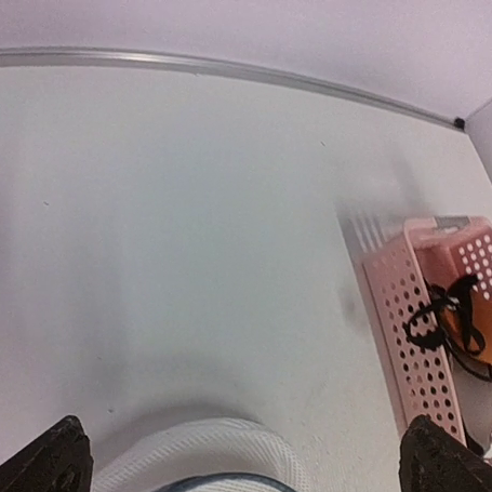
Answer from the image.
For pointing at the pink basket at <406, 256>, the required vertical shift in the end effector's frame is down.
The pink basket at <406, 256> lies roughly 31 cm from the fingertips.
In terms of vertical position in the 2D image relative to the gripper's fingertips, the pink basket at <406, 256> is further up.
